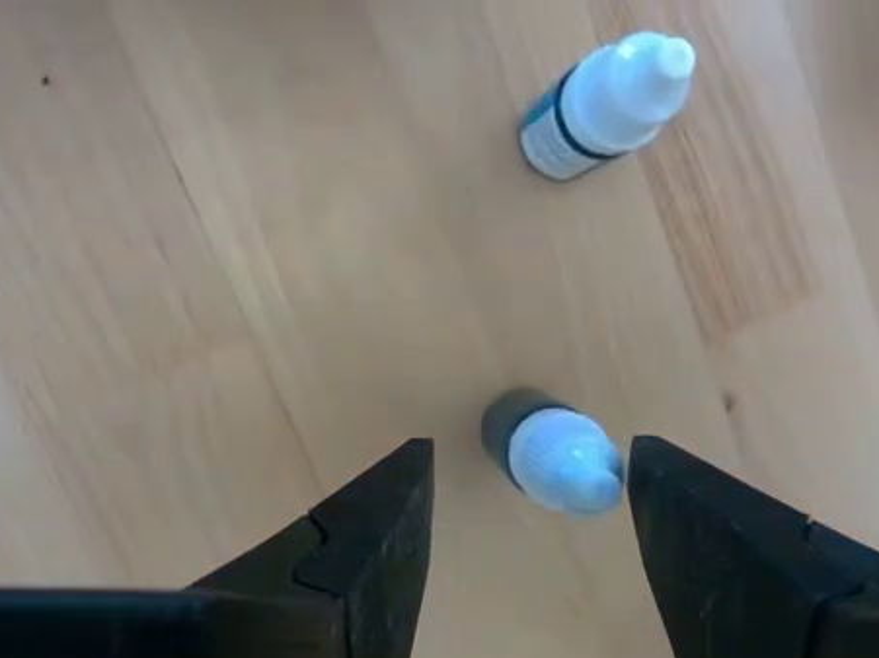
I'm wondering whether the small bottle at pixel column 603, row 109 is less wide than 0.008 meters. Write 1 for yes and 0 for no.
0
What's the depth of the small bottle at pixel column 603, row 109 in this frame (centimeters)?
From the viewpoint of this photo, the small bottle at pixel column 603, row 109 is 10.8 centimeters away.
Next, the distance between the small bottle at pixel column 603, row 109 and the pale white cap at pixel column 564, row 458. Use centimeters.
From the small bottle at pixel column 603, row 109 to the pale white cap at pixel column 564, row 458 it is 6.2 centimeters.
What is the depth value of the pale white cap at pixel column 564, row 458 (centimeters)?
The pale white cap at pixel column 564, row 458 sits 11.7 centimeters from the camera.
